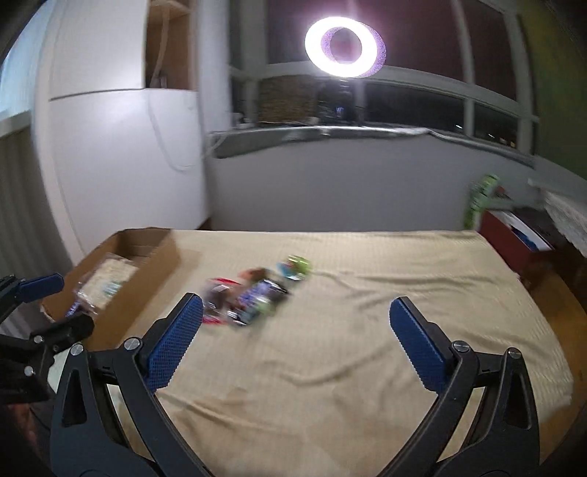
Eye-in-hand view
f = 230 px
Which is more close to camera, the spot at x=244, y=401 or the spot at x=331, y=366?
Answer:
spot at x=244, y=401
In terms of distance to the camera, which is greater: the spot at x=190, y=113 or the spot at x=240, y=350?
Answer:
spot at x=190, y=113
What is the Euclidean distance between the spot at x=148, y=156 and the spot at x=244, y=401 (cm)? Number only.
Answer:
61.5
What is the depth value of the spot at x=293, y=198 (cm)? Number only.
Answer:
84.6
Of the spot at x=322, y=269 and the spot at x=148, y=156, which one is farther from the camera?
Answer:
spot at x=148, y=156
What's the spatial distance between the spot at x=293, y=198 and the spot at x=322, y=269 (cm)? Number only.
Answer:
54.0
